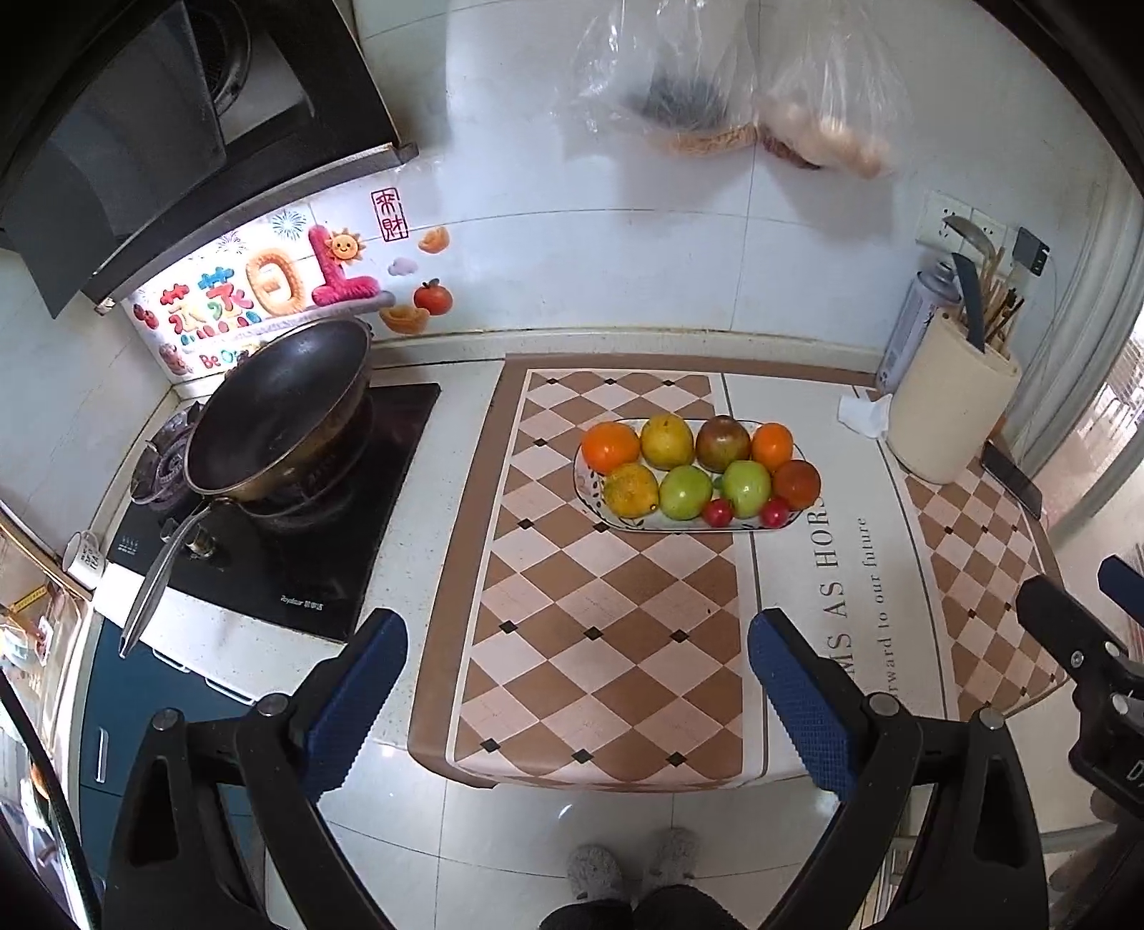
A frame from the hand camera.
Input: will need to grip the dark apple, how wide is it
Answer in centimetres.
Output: 6.4
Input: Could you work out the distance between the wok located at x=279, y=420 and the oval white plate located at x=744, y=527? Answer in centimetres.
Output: 63.1
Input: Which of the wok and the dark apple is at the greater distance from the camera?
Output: wok
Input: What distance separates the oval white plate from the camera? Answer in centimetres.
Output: 43.9
